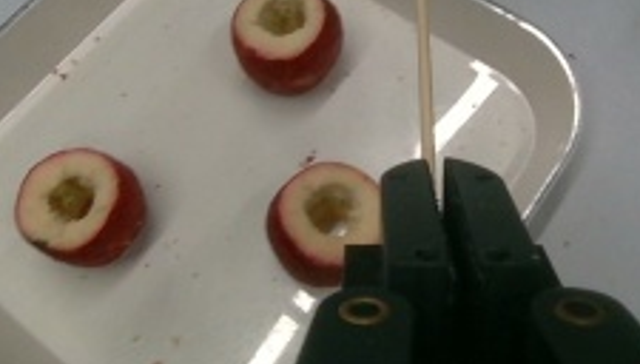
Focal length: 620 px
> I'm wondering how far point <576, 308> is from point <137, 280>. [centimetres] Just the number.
13
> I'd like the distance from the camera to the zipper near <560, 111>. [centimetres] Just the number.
Not in frame.
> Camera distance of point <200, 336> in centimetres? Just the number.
16
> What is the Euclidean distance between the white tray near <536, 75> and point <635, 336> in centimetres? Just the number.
12
